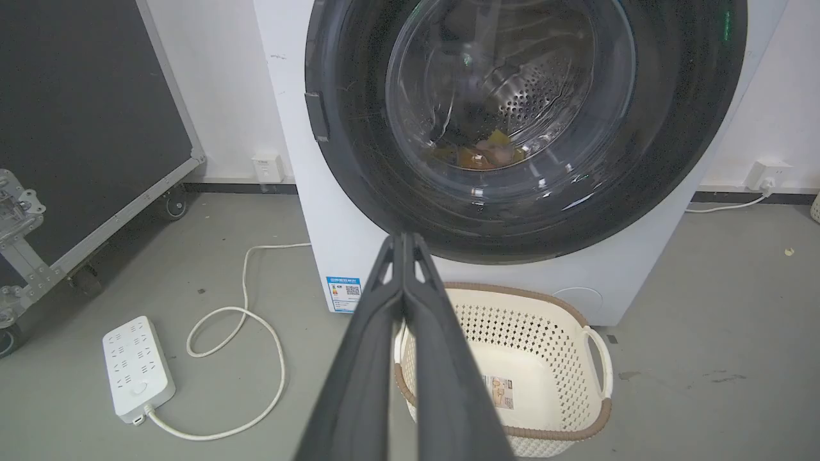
Compute the position of the white power strip relative to the camera in cm. Axis convention: x right, y up, z backward. Answer: (-51.9, -30.9, -58.3)
